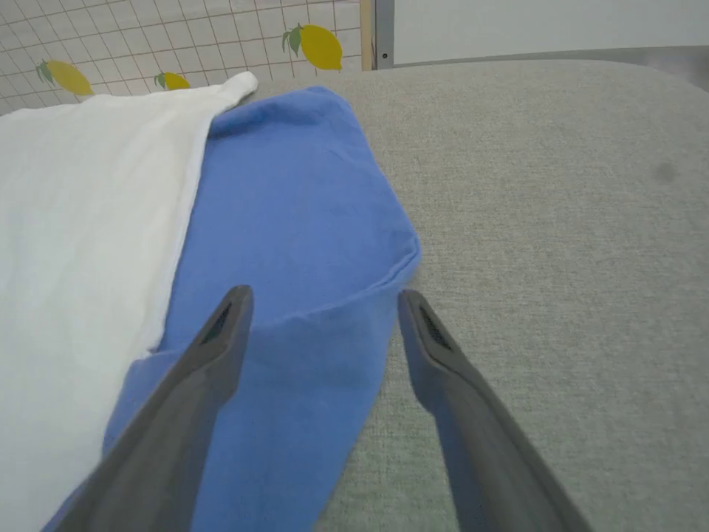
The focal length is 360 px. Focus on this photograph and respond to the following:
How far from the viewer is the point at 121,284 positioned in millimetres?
166

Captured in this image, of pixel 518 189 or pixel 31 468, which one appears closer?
pixel 31 468

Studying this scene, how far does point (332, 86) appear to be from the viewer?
30.2cm

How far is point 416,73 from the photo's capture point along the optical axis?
0.314 metres

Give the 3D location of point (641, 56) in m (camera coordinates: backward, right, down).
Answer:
(-0.928, 0.692, -0.507)

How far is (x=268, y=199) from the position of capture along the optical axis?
20.0 centimetres

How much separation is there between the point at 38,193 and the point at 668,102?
1.434ft

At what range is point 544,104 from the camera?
26.4 cm

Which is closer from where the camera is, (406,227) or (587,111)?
(406,227)

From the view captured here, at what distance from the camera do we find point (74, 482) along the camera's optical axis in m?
0.117

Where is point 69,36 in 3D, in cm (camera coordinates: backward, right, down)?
(-69.7, -61.2, -49.9)

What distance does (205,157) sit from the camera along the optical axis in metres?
0.229

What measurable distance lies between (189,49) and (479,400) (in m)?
0.903

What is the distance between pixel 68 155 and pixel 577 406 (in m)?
0.337

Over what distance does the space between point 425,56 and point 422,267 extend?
0.916m

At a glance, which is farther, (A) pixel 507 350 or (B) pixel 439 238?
(B) pixel 439 238

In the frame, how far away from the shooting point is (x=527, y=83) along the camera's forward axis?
28.8 cm

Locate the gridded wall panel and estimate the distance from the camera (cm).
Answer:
(118,29), 69.4 cm
